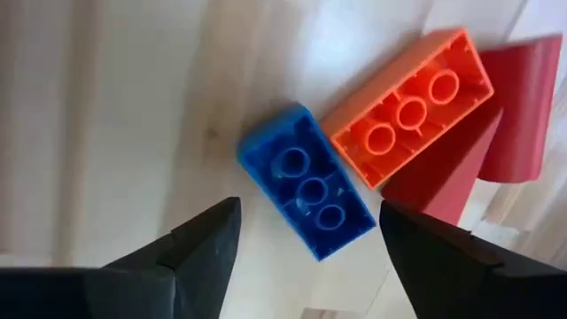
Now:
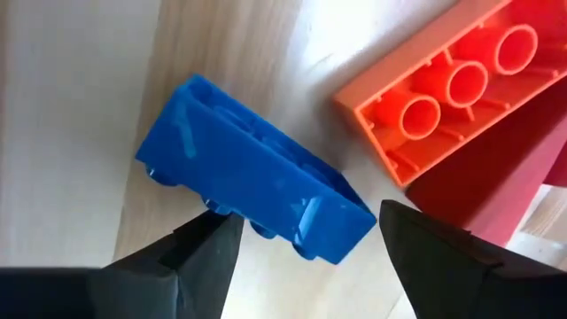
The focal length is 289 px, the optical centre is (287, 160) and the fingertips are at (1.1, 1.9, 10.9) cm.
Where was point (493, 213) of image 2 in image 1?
[442, 202]
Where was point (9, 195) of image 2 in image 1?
[83, 195]
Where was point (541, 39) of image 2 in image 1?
[463, 78]
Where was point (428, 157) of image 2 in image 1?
[391, 166]
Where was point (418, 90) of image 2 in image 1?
[376, 121]
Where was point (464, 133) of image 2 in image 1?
[415, 147]
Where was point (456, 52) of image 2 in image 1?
[403, 90]
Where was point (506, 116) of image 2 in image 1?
[444, 133]
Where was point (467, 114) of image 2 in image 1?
[417, 133]
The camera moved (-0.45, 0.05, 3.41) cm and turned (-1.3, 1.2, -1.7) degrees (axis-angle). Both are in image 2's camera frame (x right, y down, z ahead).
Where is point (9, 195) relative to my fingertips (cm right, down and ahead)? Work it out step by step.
In image 1: (83, 195)
Lens distortion: small
Without the rotation = (83, 195) rotated by (1.3, -1.2, 1.7) degrees = (73, 183)
Parallax in x = 73 - 9 = 64 px
Pixels from centre = 73 - 287 = -214 px
Depth = (focal length * move right - pixels from centre * move ahead) / parallax = (289 * (-0.45) - (-214) * 3.41) / 64 = (-130.05 - (-729.74)) / 64 = 599.69 / 64 = 9.4 cm
Right of the camera = (x - centre x) * depth / focal length = (9 - 287) * 9.4 / 289 = -9.0 cm
Down from the camera = (y - centre y) * depth / focal length = (195 - 160) * 9.4 / 289 = 1.1 cm
From the fingertips = (right, down, depth) - fingertips = (-9.0, 1.1, 9.4) - (1.1, 1.9, 10.9) = (-10.1, -0.8, -1.5) cm
Would the fingertips close on that exact spot? no
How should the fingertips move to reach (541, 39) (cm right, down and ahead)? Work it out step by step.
In image 1: (463, 78)
Lens distortion: small
Without the rotation = (463, 78) rotated by (1.3, -1.2, 1.7) degrees = (458, 77)
Parallax in x = 458 - 541 = -83 px
Pixels from centre = 458 - 287 = 171 px
Depth = (focal length * move right - pixels from centre * move ahead) / parallax = (289 * (-0.45) - 171 * 3.41) / (-83) = (-130.05 - 583.11) / (-83) = -713.16 / (-83) = 8.6 cm
Right of the camera ~ 7.7 cm
Down from the camera ~ -3.7 cm
From the fingertips = (right, down, depth) - fingertips = (7.7, -3.7, 8.6) - (1.1, 1.9, 10.9) = (6.6, -5.6, -2.3) cm
Would the fingertips close on that exact spot? no
